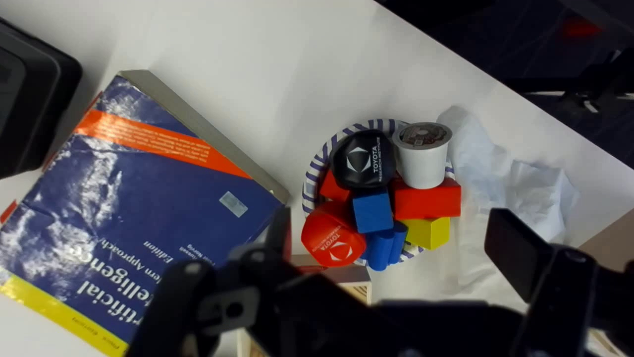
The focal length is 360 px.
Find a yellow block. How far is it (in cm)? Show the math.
Position in the image: (428, 231)
Edges: (407, 235), (448, 232)
Span in the image = sqrt((448 - 407)^2 + (235 - 232)^2) = 41 px
True span: about 3.9 cm
Distance = focal length * true span / span in the image = 360 * 3.9 / 41 = 34.2 cm
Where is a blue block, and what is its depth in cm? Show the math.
Position in the image: (370, 200)
Edges: (368, 190), (375, 231)
Span in the image = sqrt((375 - 368)^2 + (231 - 190)^2) = 42 px
True span: about 3.6 cm
Distance = focal length * true span / span in the image = 360 * 3.6 / 42 = 30.9 cm
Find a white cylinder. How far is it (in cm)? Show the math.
Position in the image: (421, 139)
Edges: (422, 122), (422, 188)
Span in the image = 188 - 122 = 66 px
True span: about 6.1 cm
Distance = focal length * true span / span in the image = 360 * 6.1 / 66 = 33.3 cm
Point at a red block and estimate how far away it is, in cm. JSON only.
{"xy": [434, 202], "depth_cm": 33.6}
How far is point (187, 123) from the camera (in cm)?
32.4
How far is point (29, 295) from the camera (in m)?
0.347
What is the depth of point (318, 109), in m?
0.368
